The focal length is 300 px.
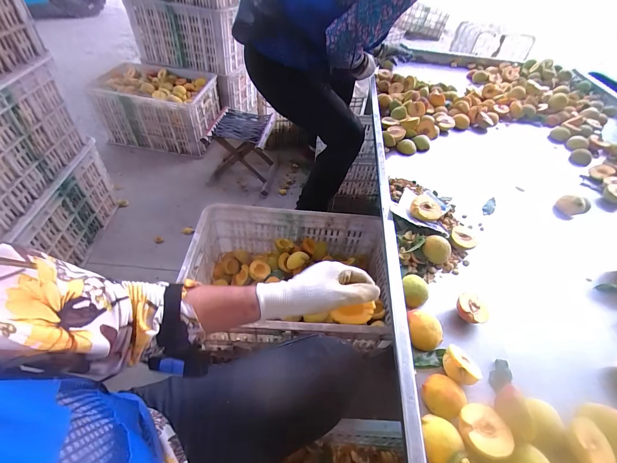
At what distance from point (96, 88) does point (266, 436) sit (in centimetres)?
149.3

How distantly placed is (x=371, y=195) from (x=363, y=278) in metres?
0.858

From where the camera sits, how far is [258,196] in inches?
49.25

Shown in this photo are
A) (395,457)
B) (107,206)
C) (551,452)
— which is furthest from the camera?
(107,206)

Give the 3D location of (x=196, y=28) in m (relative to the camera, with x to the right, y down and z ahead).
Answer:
(-0.482, -0.870, 1.270)

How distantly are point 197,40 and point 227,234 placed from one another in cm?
97.9

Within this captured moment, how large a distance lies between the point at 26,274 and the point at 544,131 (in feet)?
4.653

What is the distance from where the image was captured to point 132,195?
1.234 m

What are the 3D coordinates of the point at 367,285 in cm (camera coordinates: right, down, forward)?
(7.4, 6.8, 37.1)

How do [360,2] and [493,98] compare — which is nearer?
[360,2]

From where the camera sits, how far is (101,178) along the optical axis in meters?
1.040

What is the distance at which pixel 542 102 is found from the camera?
1134mm

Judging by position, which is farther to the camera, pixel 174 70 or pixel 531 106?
pixel 174 70

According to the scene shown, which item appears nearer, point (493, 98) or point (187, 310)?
point (187, 310)

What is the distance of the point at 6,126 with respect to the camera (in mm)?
689

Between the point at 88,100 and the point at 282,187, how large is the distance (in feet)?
3.011

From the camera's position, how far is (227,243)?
36.50 inches

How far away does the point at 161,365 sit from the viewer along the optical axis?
369 mm

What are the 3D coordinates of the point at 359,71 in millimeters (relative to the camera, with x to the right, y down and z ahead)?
(168, -524, 970)

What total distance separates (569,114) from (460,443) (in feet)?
4.212

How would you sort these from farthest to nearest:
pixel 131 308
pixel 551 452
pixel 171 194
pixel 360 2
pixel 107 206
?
pixel 171 194
pixel 107 206
pixel 360 2
pixel 551 452
pixel 131 308

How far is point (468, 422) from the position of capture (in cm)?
38.4

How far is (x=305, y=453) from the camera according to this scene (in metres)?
0.549
